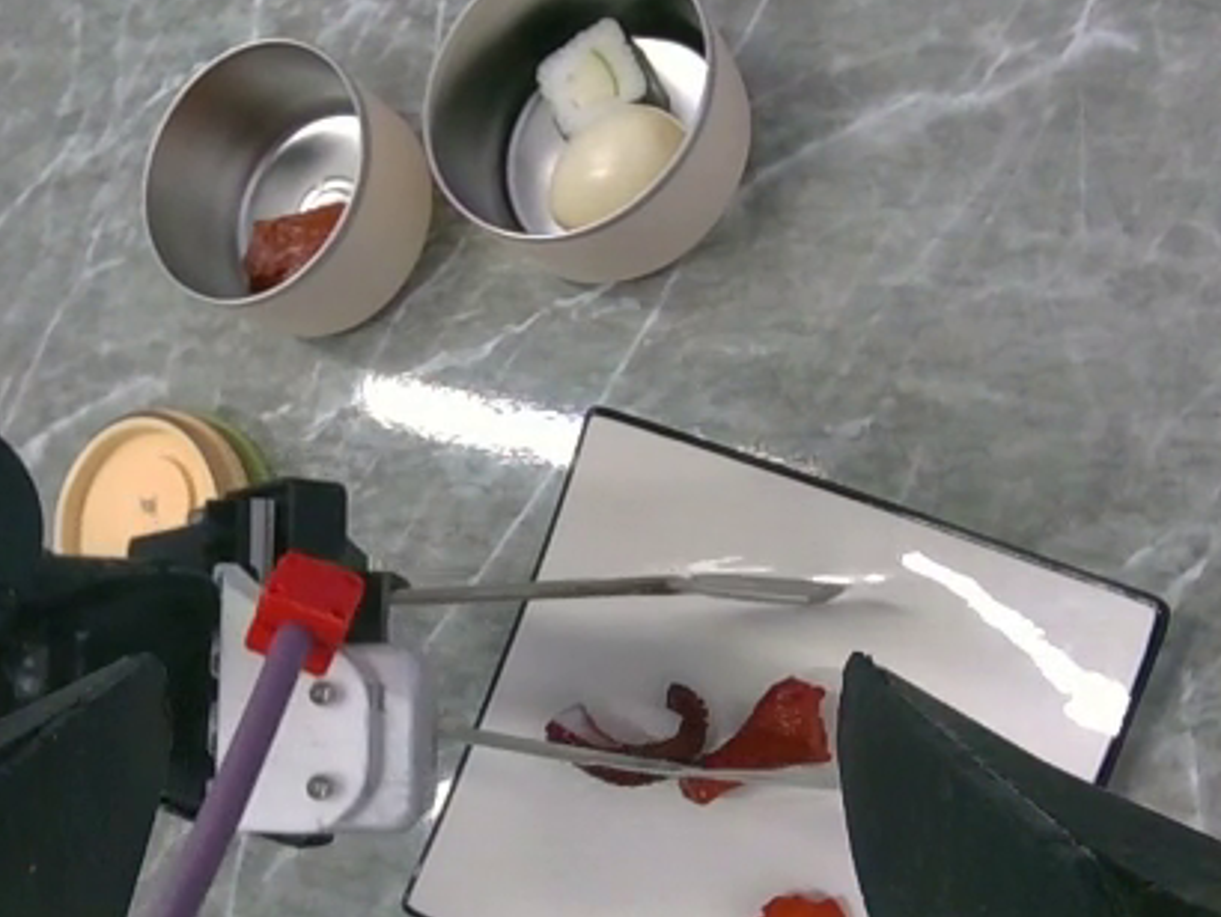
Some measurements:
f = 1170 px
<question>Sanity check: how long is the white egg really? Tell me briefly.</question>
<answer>About 5.7 cm.</answer>
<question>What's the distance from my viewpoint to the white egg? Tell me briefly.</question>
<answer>Its depth is about 44.0 cm.</answer>
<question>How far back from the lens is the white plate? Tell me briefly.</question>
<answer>The camera is 44.0 cm from the white plate.</answer>
